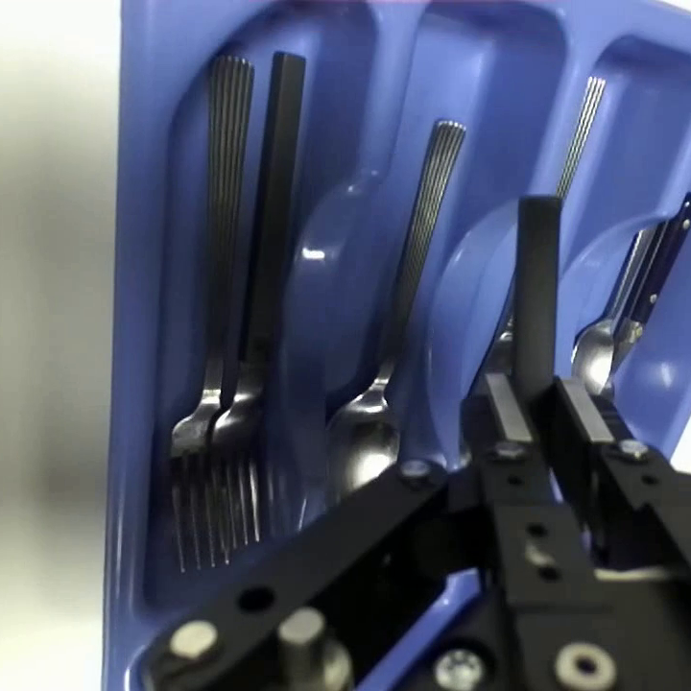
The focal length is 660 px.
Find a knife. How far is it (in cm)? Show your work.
Location: (536, 287)
Edges: (531, 403), (538, 196)
Span in the image = √((538 - 531)² + (403 - 196)²) = 207 px
True span ≈ 5.1 cm
Depth = focal length × true span / span in the image = 660 × 5.1 / 207 = 16.3 cm
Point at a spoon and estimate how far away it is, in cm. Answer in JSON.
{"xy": [365, 441], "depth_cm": 29.0}
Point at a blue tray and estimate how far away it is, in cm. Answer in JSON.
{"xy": [134, 287], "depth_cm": 19.3}
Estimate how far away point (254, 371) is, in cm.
25.7
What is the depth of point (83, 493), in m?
0.267
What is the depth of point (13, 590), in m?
0.273
